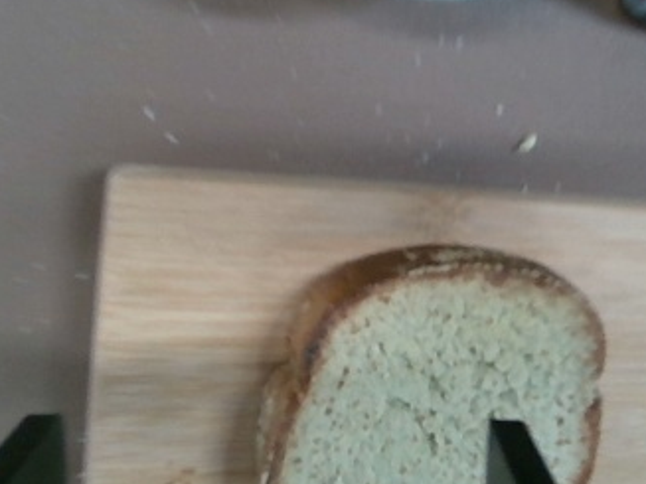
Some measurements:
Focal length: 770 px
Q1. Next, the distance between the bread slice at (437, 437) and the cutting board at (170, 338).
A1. roughly 8.6 cm

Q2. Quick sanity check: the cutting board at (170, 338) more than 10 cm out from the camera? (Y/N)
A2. Y

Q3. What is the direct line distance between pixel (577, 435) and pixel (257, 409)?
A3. roughly 10.3 cm

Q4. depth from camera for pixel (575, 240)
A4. roughly 25.2 cm

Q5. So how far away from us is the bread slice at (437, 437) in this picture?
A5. roughly 24.0 cm

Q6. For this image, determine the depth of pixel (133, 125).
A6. roughly 21.6 cm

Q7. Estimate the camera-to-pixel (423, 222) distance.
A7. roughly 23.5 cm

